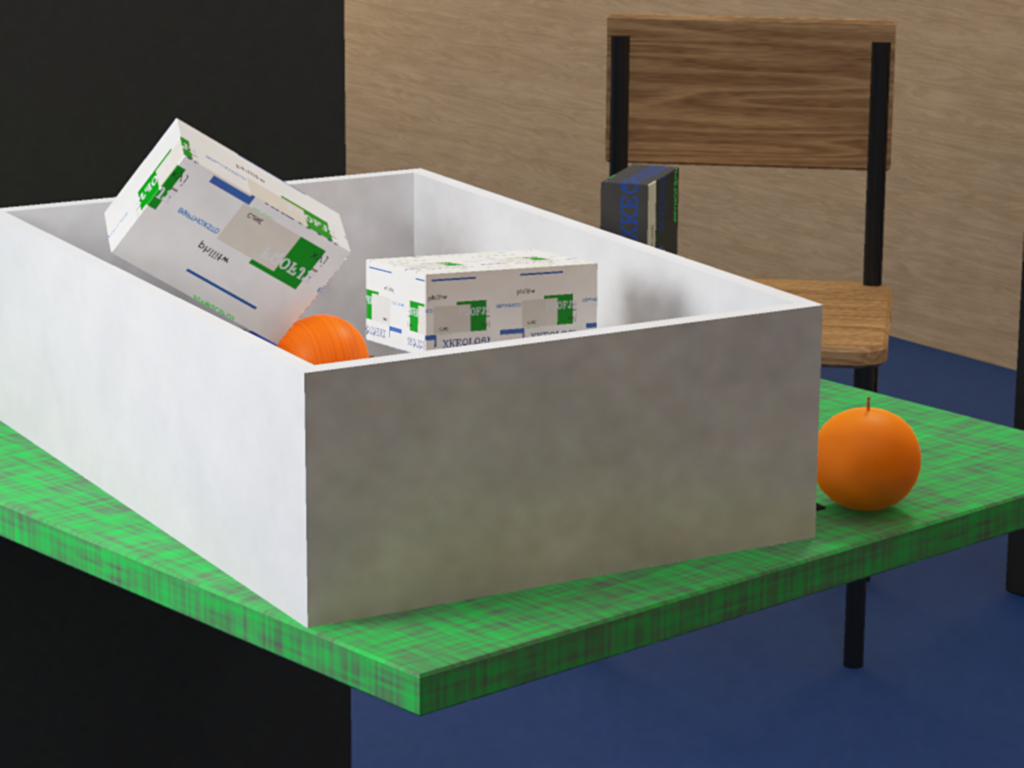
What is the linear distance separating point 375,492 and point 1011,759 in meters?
1.987

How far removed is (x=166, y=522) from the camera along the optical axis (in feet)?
6.672

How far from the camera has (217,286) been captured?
90.14 inches

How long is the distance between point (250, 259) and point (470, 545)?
0.480m

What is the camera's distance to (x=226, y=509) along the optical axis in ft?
6.348

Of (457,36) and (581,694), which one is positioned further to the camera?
(457,36)

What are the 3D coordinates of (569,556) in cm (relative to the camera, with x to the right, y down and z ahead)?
(3.9, 11.7, 193.1)

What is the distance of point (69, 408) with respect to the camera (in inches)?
85.83

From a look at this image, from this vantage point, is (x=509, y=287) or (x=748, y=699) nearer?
(x=509, y=287)

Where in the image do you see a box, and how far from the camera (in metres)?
(226, 232), 2.265 metres

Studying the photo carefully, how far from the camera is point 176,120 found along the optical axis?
2.273 metres

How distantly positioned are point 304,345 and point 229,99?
59.2 cm

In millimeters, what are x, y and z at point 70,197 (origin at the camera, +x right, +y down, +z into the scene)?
(-421, -178, 2724)

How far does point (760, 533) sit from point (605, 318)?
28.5 cm

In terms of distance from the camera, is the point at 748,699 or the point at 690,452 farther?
the point at 748,699

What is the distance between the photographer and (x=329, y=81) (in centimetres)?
290.6

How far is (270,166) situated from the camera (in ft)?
9.438

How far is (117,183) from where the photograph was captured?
2.757 metres
